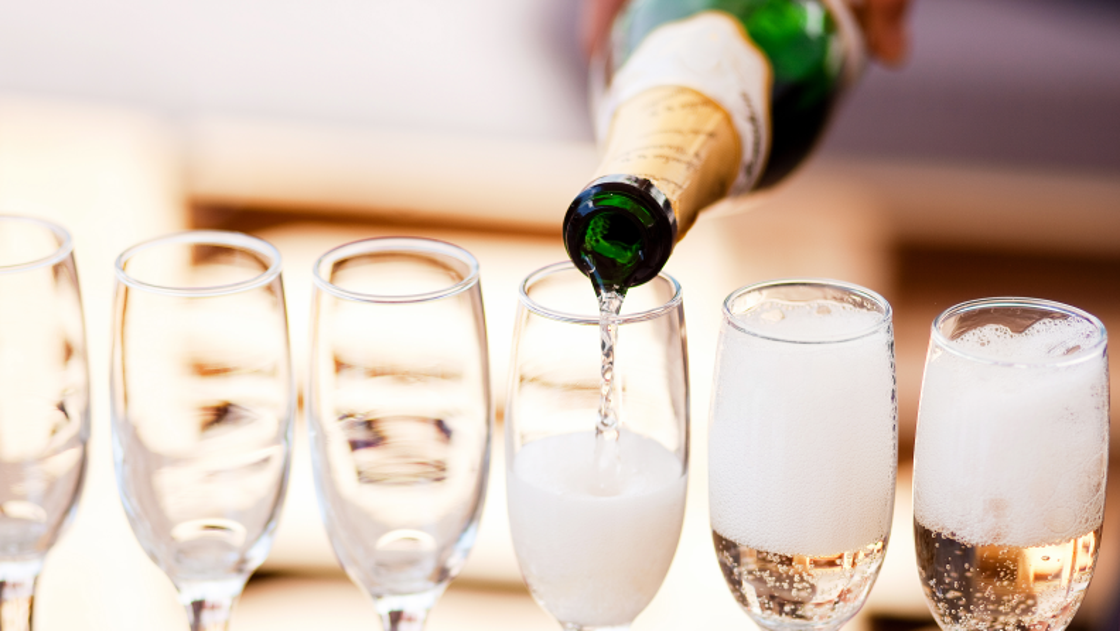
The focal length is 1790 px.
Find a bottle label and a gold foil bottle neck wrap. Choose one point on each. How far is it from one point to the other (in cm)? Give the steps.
Bottle label: at (706, 74), depth ~ 56.5 cm
Gold foil bottle neck wrap: at (675, 149), depth ~ 51.6 cm
Difference in the image plane ~ 3.1 cm
Depth difference = 56.5 - 51.6 = 4.9 cm
Total distance = sqrt(difference in the image plane**2 + depth difference**2) = sqrt(3.1**2 + 4.9**2) = 5.8 cm
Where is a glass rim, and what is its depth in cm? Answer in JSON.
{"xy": [1020, 304], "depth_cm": 47.6}
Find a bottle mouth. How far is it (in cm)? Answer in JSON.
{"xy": [620, 231], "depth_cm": 47.8}
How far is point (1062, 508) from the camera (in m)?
0.454
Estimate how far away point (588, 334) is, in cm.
46.3
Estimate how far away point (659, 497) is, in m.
0.467
